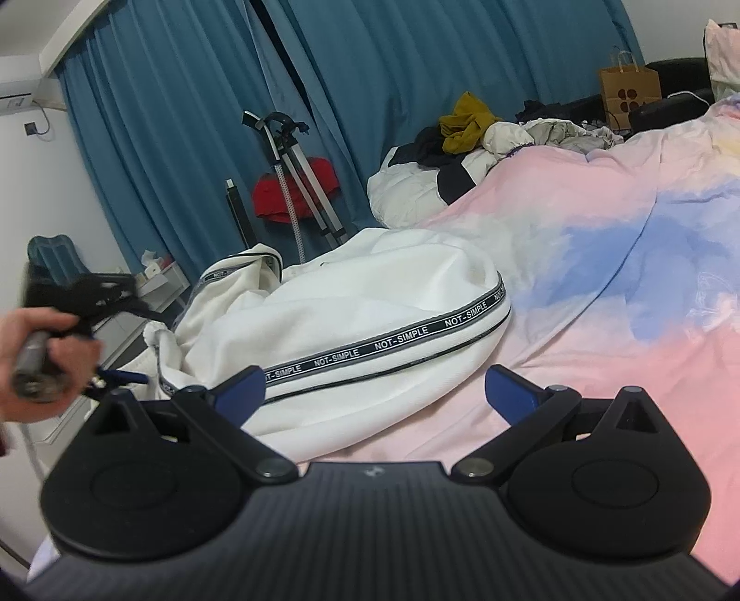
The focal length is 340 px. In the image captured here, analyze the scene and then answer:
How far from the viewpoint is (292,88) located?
1.400 m

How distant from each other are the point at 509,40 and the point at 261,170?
137.7 cm

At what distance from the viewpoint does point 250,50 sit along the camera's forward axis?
4.260 feet

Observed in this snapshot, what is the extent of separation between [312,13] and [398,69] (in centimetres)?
50.6

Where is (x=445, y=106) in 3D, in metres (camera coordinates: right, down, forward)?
(0.311, -0.837, 1.404)

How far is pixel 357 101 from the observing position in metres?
1.396

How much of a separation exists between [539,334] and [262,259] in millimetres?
367

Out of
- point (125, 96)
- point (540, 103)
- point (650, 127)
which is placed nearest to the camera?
point (650, 127)

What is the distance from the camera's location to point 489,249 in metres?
0.446

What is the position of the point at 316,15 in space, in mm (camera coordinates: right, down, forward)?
(-284, -1273, 1211)

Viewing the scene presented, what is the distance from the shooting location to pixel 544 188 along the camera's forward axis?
456 mm

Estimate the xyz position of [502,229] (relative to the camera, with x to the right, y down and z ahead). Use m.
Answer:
(0.178, -0.085, 0.461)

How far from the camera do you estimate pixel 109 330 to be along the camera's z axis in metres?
1.125

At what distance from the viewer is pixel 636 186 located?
37.6 centimetres

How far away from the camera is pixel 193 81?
1.338 metres

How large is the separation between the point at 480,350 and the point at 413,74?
4.873ft

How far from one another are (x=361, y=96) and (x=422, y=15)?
0.508 meters

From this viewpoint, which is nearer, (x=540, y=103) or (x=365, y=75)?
(x=540, y=103)

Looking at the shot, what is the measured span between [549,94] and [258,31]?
4.756ft

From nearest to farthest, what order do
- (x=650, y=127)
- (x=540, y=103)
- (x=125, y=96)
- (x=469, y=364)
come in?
(x=469, y=364) → (x=650, y=127) → (x=540, y=103) → (x=125, y=96)

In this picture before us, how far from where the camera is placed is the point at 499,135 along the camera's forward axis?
101.3cm

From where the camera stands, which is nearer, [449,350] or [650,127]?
[449,350]
